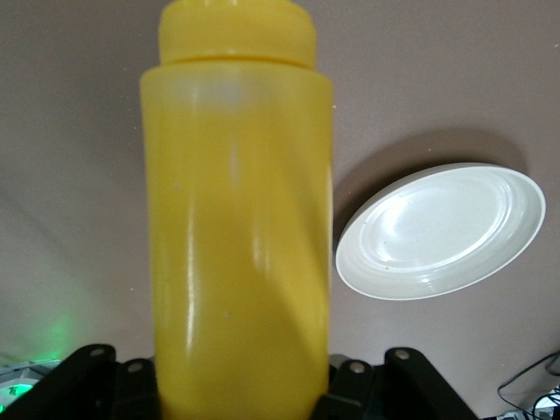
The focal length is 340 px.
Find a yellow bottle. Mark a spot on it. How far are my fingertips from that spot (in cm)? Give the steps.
Where the fingertips would meet: at (259, 334), depth ≈ 16.4 cm
Yellow bottle: at (236, 219), depth ≈ 6.9 cm
Forward = object depth − fingertip depth = 6.9 − 16.4 = -9.5 cm
Right of the fingertips ≈ 0.2 cm
Down from the fingertips ≈ -5.8 cm
Straight-line distance = √(forward² + right² + down²) = √((-9.5)² + 0.2² + (-5.8)²) = 11.1 cm
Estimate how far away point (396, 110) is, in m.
0.253
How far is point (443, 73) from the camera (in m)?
0.235
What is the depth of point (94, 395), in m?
0.097
